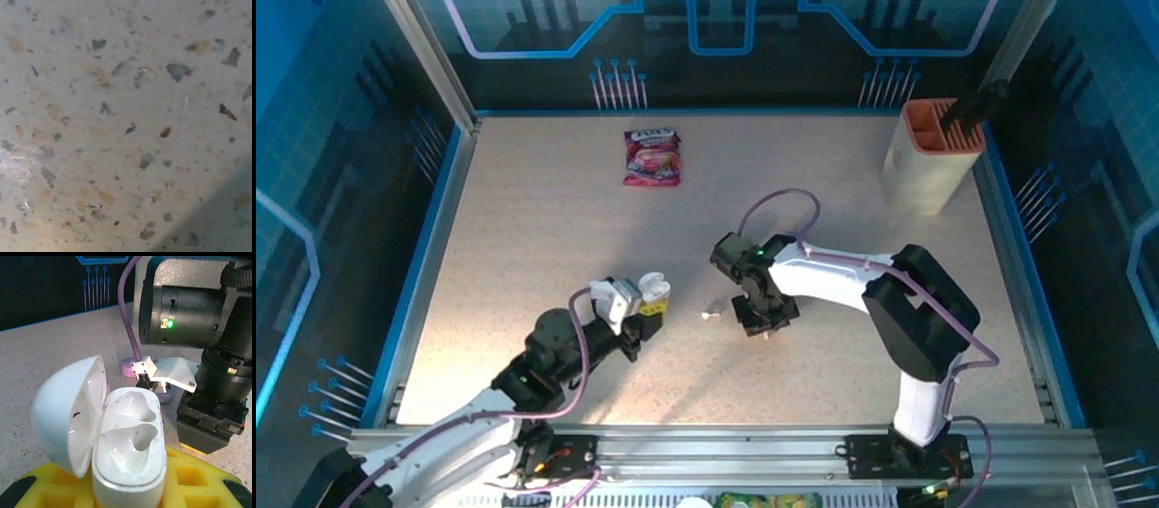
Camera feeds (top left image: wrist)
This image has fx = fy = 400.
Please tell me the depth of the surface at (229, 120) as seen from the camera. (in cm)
7.5
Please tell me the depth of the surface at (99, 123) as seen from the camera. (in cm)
7.7
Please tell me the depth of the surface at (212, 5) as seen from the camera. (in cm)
6.9
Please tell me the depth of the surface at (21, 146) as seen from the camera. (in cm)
7.9
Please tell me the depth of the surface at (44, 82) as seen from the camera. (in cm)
7.5
